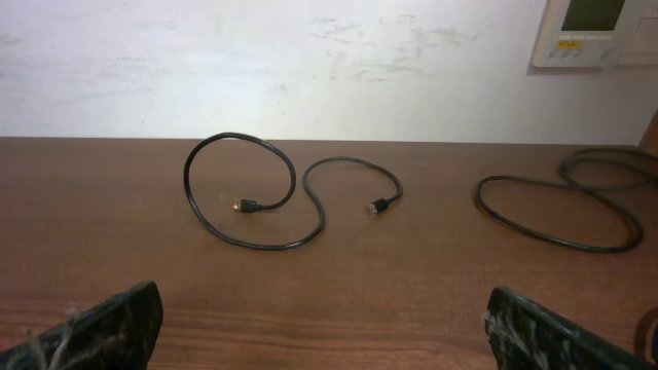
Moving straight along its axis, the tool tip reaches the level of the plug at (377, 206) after 30 cm.
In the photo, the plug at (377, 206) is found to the right of the gripper.
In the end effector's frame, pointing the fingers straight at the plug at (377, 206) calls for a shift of 6 cm right and 13 cm down.
